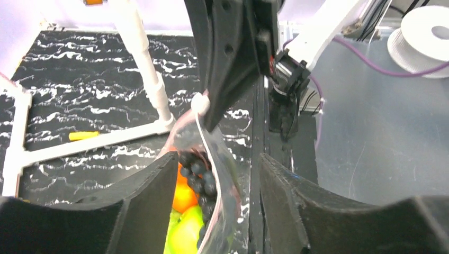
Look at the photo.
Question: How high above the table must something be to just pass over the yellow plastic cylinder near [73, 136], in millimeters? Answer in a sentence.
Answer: The top of the yellow plastic cylinder near [73, 136] is 17 millimeters above the table.

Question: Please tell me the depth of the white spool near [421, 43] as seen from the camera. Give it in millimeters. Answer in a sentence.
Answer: The scene depth at the white spool near [421, 43] is 593 millimeters.

